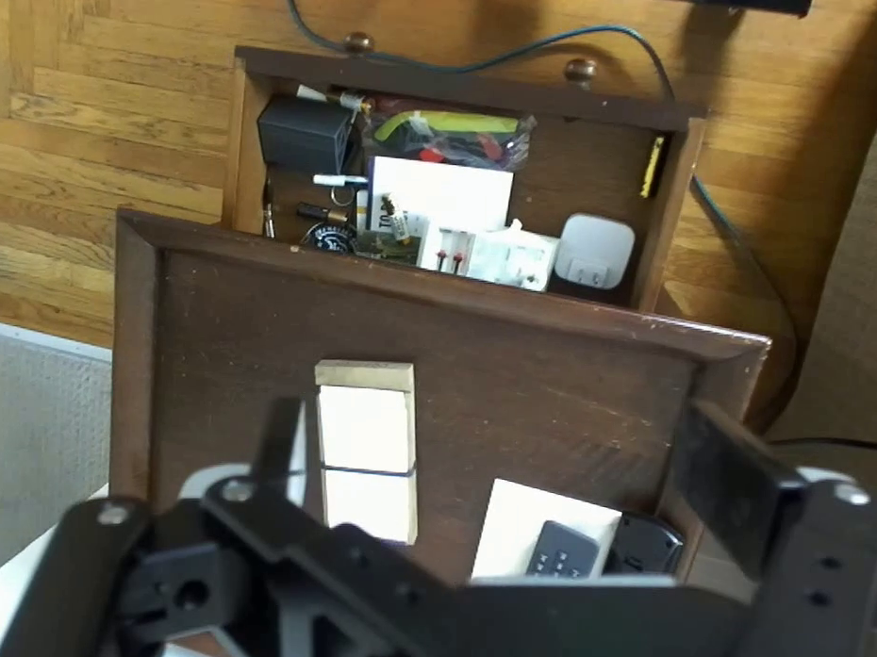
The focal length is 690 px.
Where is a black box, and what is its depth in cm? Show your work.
Location: (306, 133)
Opposite edges: (258, 127), (356, 145)
Size in pixels = √((356 − 258)² + (145 − 127)²) = 100 px
Real size ≈ 9.0 cm
Distance = focal length × real size / size in pixels = 690 × 9.0 / 100 = 62.1 cm
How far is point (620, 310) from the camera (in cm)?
49.3
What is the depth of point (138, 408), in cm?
63.7
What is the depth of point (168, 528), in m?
0.11
